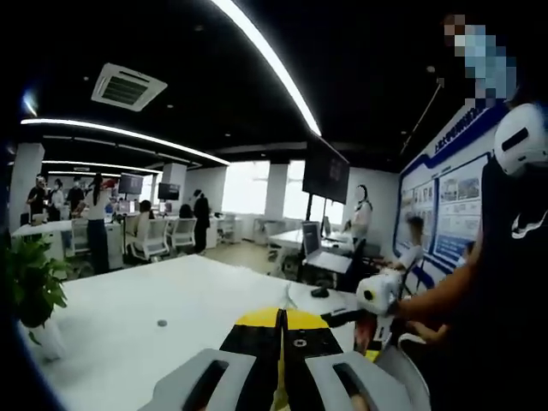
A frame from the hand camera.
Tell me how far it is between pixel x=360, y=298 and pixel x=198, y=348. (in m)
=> 0.459
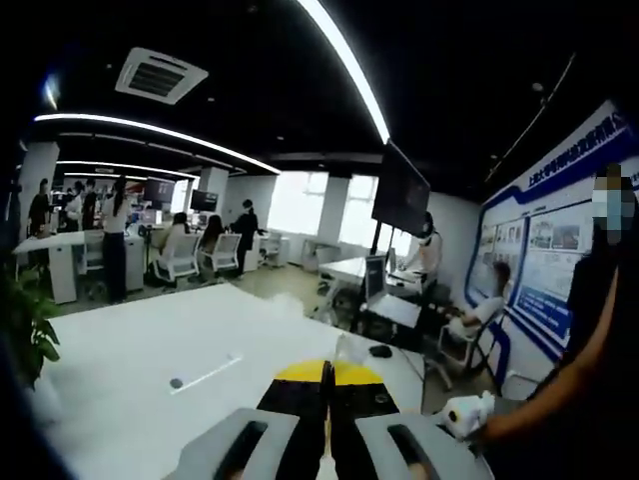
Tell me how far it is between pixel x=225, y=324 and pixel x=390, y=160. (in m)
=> 0.962
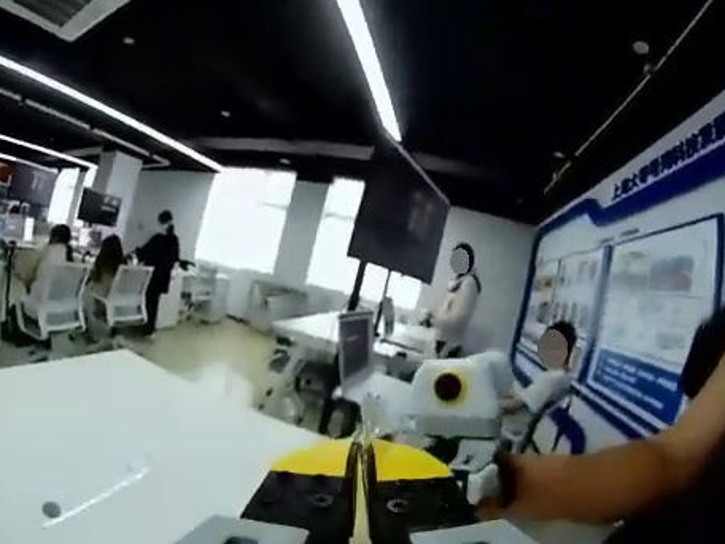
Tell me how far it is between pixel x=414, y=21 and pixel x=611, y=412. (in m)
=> 2.660
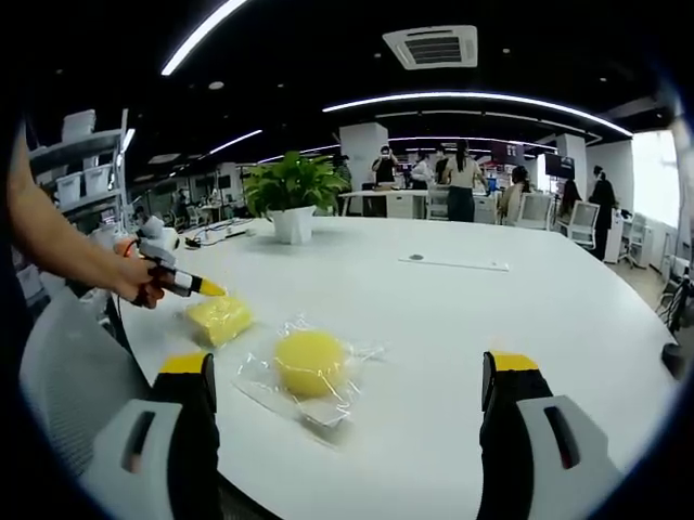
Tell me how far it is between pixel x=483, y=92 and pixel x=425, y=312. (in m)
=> 4.281
